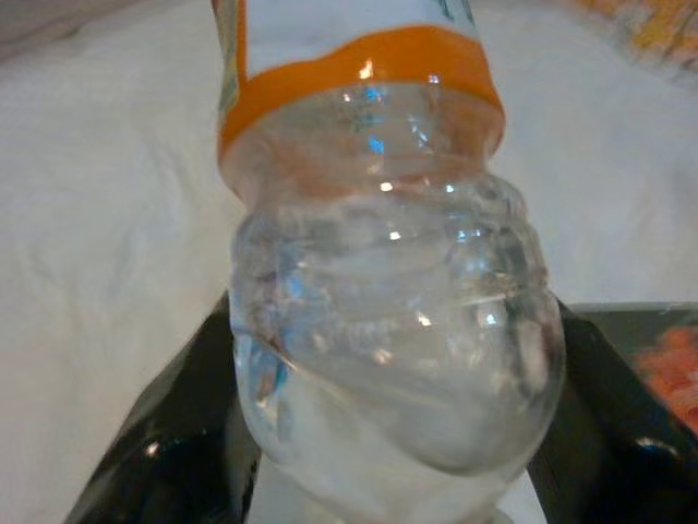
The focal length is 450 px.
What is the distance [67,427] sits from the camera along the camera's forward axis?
0.18 meters

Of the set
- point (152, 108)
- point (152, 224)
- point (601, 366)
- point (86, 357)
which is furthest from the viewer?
point (152, 108)

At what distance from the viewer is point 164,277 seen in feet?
0.79

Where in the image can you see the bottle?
(393, 326)

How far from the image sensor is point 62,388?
0.619 feet

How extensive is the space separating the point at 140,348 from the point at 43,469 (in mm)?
57

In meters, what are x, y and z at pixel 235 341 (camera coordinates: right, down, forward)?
(-0.019, 0.013, 0.070)

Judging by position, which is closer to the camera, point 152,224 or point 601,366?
point 601,366

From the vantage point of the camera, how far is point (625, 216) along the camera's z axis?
12.94 inches

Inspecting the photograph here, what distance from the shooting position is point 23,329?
209 mm

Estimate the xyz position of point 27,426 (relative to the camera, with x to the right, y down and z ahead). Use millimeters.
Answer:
(-130, 66, 177)

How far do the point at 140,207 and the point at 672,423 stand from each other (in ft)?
0.97

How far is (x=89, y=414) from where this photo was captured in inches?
7.13

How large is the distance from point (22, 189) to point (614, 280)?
1.268 feet

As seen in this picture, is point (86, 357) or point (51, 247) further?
point (51, 247)

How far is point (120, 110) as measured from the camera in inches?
15.51

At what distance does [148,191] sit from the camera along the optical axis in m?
0.30

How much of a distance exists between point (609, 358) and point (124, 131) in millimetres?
397
